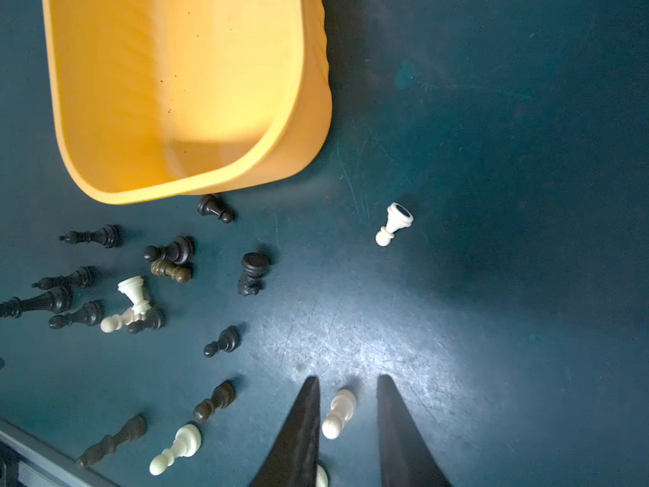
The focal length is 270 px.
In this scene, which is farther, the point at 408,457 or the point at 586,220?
the point at 586,220

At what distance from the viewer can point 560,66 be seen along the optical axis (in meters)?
0.134

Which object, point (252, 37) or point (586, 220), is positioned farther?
point (252, 37)

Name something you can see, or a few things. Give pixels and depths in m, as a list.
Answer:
- cream pawn [339,414]: 0.167 m

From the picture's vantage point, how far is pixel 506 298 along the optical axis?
14.7 centimetres

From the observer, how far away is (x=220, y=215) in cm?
20.4

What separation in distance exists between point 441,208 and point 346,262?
0.066 meters

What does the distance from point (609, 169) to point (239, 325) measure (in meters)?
0.242

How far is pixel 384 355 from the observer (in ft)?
0.564

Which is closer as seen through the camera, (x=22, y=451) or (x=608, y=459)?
(x=608, y=459)

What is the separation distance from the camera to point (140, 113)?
208mm

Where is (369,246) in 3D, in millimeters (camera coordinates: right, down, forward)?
(30, 2, 174)

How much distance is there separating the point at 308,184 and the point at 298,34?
0.290 ft

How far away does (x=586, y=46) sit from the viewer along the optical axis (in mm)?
130

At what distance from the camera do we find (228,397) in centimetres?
21.0

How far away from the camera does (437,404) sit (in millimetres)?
161

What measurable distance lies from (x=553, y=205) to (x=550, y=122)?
0.041 m

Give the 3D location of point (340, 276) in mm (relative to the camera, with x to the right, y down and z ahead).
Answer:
(12, 21, 181)
